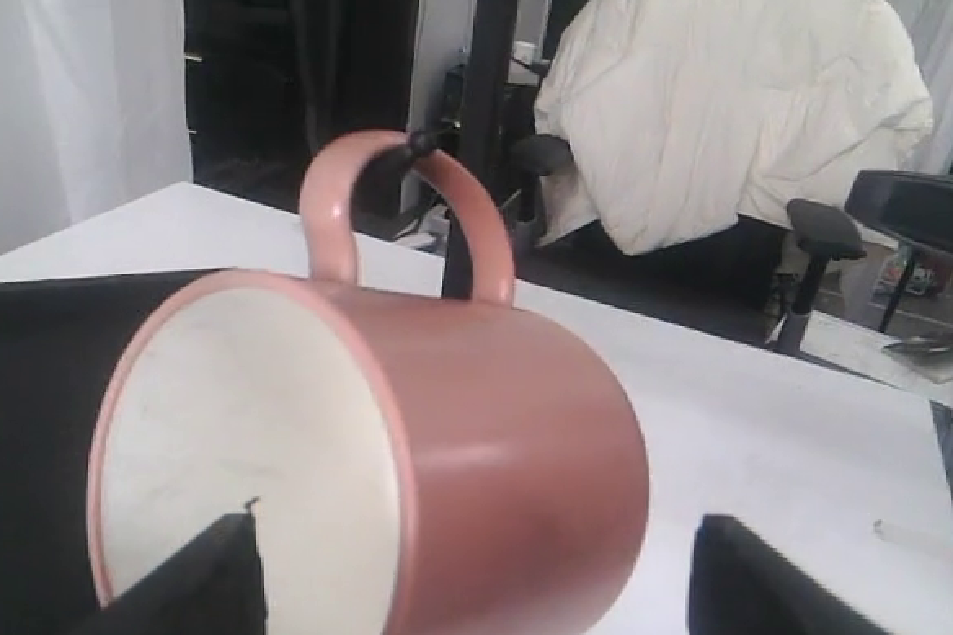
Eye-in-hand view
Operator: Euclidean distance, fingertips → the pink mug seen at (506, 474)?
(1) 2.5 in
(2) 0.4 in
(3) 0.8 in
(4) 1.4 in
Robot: 3
